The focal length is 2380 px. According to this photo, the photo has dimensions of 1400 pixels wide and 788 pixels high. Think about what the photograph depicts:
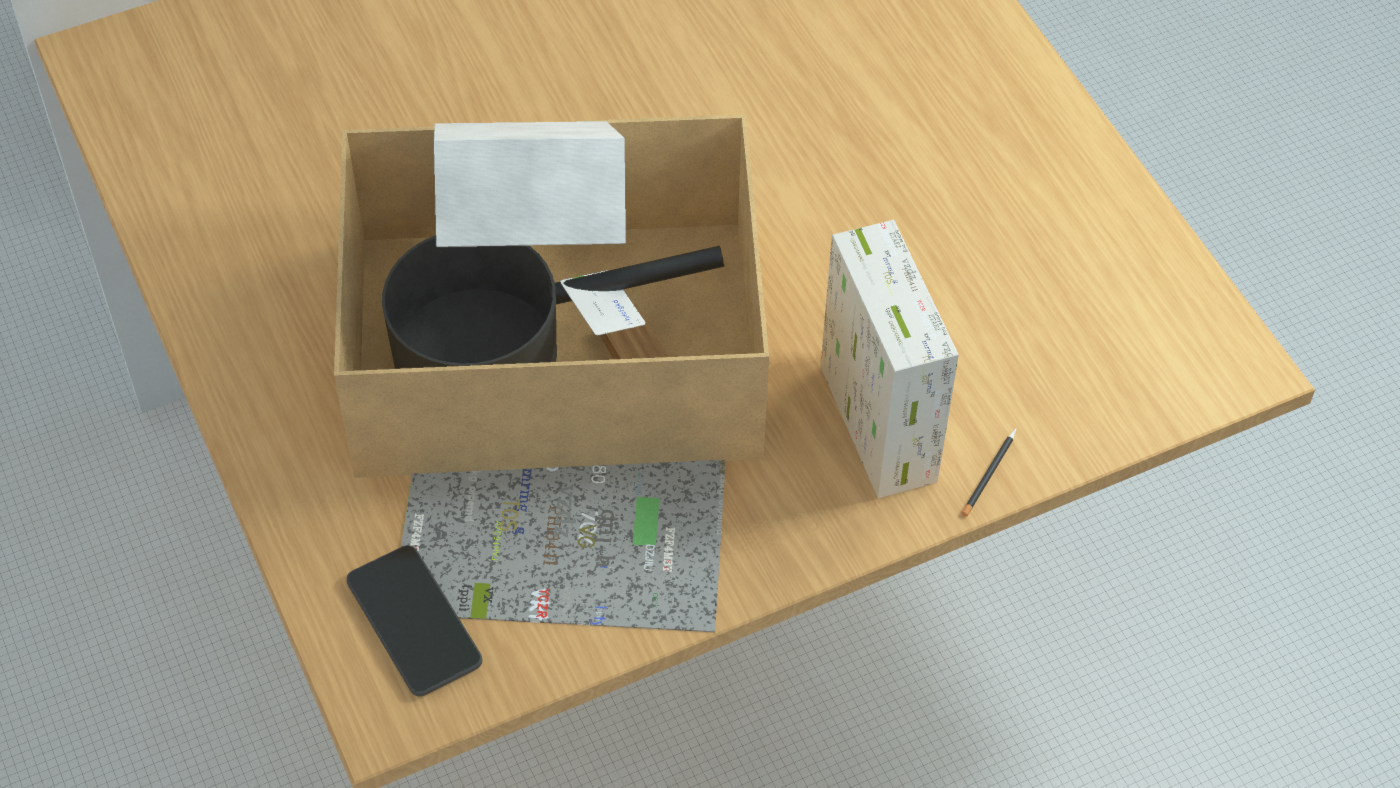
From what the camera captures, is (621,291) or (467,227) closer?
(467,227)

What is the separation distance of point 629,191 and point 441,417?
0.353 meters

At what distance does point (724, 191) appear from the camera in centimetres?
245.9

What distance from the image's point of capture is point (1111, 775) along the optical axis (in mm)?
2937

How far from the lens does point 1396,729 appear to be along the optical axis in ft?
9.771

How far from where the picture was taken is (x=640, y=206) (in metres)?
2.471

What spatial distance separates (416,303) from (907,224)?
1.715 ft

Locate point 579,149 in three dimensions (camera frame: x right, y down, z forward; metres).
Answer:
(-0.108, -0.220, 2.139)

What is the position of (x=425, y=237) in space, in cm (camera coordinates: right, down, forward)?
(-28.7, -16.4, 249.0)

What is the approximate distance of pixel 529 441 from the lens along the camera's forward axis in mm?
2287

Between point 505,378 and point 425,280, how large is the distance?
249 millimetres

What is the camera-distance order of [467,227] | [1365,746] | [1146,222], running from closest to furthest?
[467,227]
[1146,222]
[1365,746]

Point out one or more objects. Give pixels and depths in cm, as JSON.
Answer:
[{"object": "pot", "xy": [496, 301], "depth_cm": 243.7}]

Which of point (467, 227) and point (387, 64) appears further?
point (387, 64)

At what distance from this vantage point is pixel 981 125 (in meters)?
2.593

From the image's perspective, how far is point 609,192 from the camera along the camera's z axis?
2.148 meters

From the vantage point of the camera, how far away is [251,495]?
230.6cm

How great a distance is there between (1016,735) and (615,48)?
99.8 centimetres
